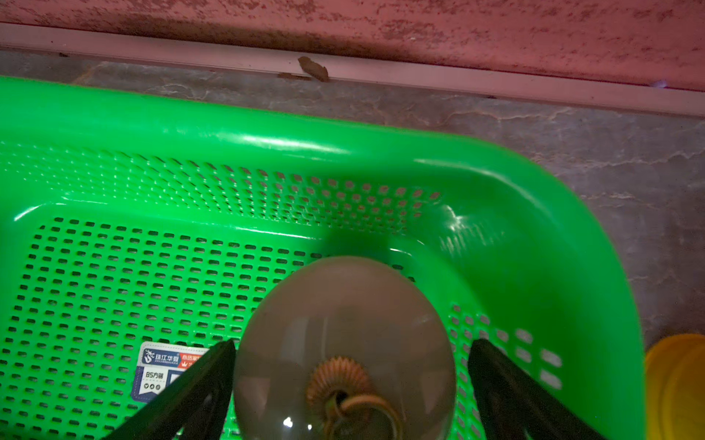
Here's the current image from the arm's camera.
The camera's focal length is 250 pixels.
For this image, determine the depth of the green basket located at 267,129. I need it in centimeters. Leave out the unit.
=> 8.9
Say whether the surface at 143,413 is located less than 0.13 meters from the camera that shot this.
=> Yes
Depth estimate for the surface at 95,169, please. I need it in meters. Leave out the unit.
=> 0.124
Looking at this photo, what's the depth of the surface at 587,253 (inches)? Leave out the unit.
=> 3.4
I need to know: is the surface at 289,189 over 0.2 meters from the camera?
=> No
